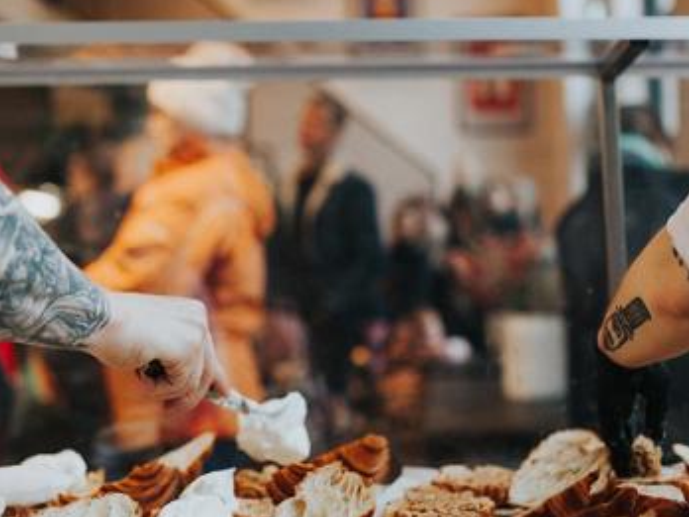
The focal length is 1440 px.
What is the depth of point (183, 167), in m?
3.49
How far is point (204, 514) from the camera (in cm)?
204.1
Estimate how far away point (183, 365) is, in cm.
203.5
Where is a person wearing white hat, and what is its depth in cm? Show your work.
Pixel: (196, 236)
Opposite edges: (181, 438), (208, 42)
Apparent span = sqrt((208 - 181)^2 + (438 - 42)^2) = 397 px
Actual span ≈ 95.0 cm
Depth = focal length * actual span / apparent span = 1440 * 95.0 / 397 = 344.6 cm
